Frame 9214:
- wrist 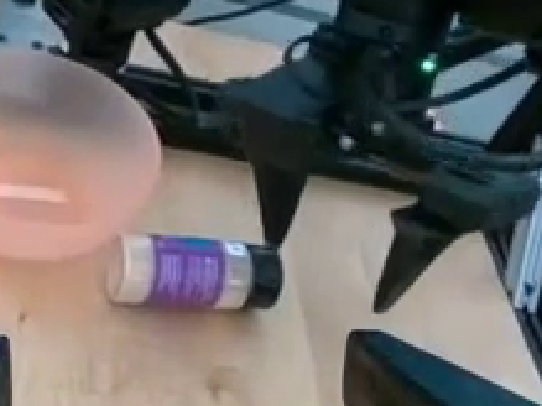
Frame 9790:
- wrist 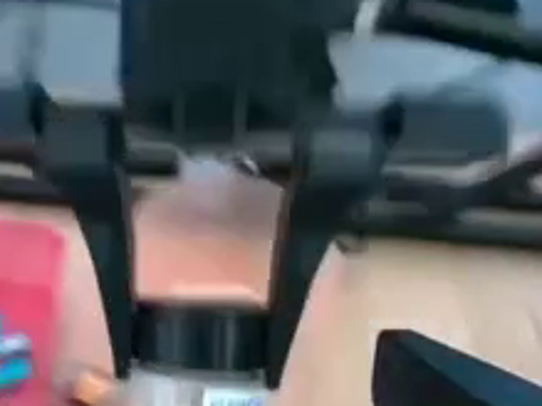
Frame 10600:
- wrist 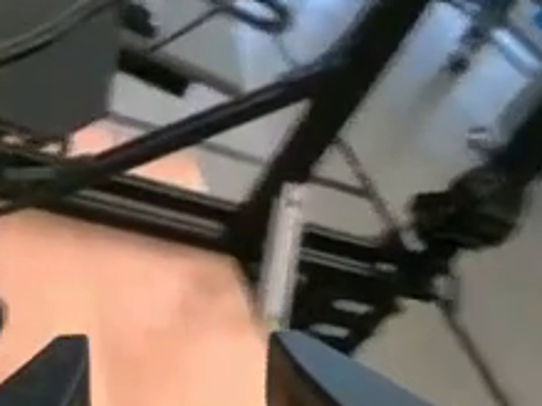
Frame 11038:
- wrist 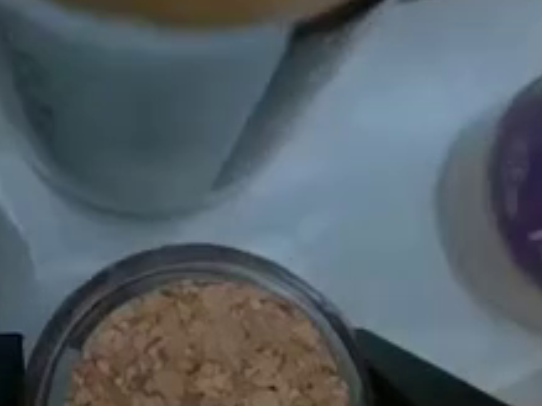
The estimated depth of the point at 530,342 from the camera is 0.164 metres.
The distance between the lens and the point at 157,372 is 0.084 metres.
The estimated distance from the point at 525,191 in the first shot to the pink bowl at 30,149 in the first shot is 0.340 metres.
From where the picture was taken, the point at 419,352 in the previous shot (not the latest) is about 2.704 metres away.
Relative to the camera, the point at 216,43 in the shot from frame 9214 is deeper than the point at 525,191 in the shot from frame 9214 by 0.367 metres.
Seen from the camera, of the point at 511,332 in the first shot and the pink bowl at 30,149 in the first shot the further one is the point at 511,332 in the first shot.
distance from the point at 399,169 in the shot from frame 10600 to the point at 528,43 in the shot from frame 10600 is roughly 1.594 metres
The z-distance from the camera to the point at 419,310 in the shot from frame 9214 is 0.641 metres.
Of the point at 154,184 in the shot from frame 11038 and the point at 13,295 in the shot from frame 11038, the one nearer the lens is the point at 154,184 in the shot from frame 11038.
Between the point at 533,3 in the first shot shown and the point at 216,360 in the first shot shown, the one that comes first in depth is the point at 533,3 in the first shot shown.
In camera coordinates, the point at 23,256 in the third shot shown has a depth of 0.681 metres.
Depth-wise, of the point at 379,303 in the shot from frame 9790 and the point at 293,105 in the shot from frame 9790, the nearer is the point at 293,105 in the shot from frame 9790.
